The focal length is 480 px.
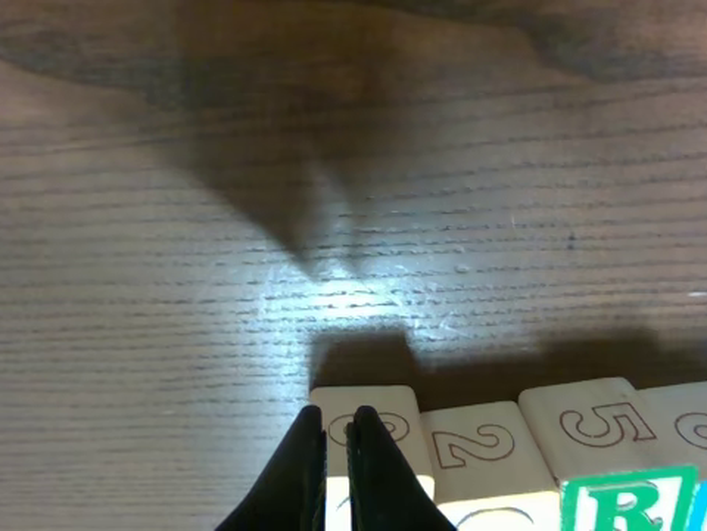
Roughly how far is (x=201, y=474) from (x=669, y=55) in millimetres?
162

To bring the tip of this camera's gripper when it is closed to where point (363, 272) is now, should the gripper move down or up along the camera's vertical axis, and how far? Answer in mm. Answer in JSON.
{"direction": "up", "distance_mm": 32}

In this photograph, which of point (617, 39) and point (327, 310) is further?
point (327, 310)

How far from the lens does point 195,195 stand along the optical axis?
0.11 metres

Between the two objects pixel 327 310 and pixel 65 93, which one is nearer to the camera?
pixel 65 93

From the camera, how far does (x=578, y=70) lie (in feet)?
0.32

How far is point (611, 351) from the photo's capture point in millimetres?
131

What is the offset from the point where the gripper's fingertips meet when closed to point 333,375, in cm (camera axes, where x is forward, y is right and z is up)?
(3.6, -0.1, 0.4)

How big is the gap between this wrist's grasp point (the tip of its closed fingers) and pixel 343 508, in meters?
0.03

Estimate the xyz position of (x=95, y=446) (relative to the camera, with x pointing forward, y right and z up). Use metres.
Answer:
(0.140, -0.078, -0.054)

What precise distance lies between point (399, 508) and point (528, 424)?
79 millimetres

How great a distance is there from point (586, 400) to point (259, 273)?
9.2cm

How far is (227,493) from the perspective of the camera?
151 millimetres

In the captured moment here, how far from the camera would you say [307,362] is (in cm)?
12.9

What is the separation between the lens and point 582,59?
98mm

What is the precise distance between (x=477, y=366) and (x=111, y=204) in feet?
0.33

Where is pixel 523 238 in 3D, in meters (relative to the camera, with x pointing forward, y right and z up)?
(0.115, 0.040, 0.006)

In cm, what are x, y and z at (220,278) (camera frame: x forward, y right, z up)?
(11.7, -3.3, -0.3)

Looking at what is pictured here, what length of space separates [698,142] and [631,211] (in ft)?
0.06

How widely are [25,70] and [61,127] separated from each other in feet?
0.04

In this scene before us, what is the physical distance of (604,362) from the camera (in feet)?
0.43

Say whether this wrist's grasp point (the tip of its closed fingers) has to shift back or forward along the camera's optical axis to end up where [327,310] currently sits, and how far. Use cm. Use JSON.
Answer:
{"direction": "forward", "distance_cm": 2.7}

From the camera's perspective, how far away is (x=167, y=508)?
0.503ft

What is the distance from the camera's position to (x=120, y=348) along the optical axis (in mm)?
125
